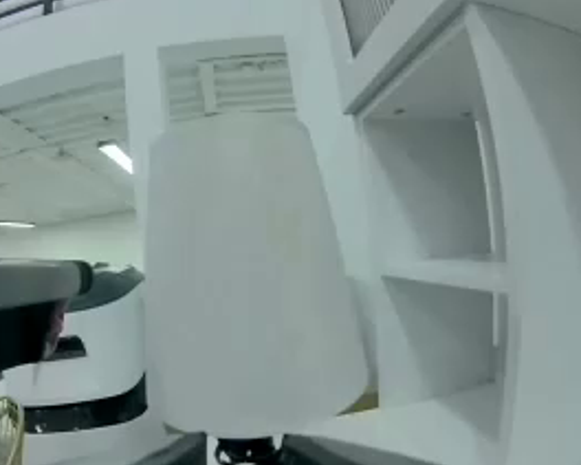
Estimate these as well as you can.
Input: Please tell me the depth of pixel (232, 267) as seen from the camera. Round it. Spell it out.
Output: six inches
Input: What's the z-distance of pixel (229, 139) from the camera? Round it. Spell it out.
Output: seven inches
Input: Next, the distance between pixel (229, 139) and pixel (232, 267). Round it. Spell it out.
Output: three inches
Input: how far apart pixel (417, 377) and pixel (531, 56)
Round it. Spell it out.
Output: nineteen inches
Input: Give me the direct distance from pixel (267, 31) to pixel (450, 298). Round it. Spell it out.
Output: seventy-five inches
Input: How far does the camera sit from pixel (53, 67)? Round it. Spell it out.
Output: sixty-five inches
